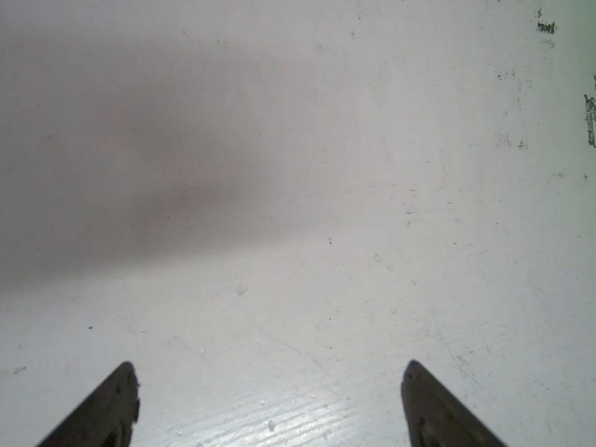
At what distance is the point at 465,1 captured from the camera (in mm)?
250

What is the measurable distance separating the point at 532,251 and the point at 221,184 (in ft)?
0.840

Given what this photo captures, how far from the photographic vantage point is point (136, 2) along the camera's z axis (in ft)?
0.483

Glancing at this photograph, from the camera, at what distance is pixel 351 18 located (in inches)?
8.02

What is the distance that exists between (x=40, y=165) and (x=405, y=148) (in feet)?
0.704

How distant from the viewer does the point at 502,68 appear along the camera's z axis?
0.265 metres

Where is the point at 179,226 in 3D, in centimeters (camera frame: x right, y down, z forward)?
(-6.2, 0.1, 15.6)

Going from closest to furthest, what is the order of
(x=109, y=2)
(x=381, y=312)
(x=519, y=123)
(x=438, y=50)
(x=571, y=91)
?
(x=109, y=2) → (x=381, y=312) → (x=438, y=50) → (x=519, y=123) → (x=571, y=91)

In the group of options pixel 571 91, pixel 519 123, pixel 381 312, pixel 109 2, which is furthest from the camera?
pixel 571 91

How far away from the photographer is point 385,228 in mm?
211

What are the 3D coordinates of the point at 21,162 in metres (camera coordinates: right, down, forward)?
(-0.126, -0.026, 0.127)

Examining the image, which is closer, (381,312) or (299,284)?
(299,284)

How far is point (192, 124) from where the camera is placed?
159mm

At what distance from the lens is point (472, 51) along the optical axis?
25.1cm

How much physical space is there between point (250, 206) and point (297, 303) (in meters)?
0.060

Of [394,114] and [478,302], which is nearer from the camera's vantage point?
[394,114]

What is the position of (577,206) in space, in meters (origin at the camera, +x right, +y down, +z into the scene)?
(0.245, -0.016, 0.299)

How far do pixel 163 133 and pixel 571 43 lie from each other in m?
0.379

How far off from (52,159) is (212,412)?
141mm

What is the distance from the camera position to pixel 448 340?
23.1cm

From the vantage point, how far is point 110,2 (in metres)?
0.142

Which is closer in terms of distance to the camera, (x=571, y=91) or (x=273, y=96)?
(x=273, y=96)

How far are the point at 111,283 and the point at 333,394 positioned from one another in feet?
0.452
